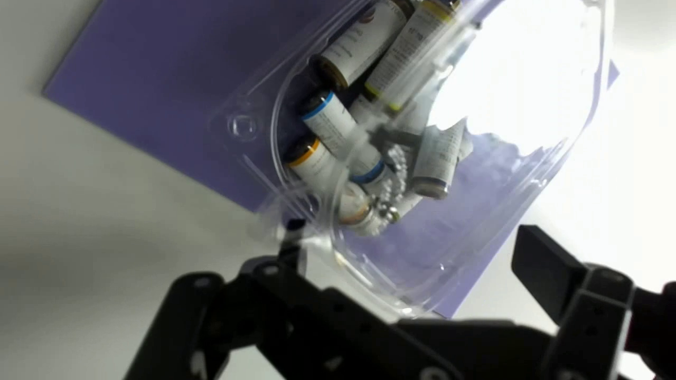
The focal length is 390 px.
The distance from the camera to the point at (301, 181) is 0.238 metres.
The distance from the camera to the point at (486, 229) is 0.320 metres.
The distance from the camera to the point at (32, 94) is 0.190 metres.
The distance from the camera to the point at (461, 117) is 0.247 metres.
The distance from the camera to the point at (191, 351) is 0.083 metres.
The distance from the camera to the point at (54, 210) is 0.207 metres.
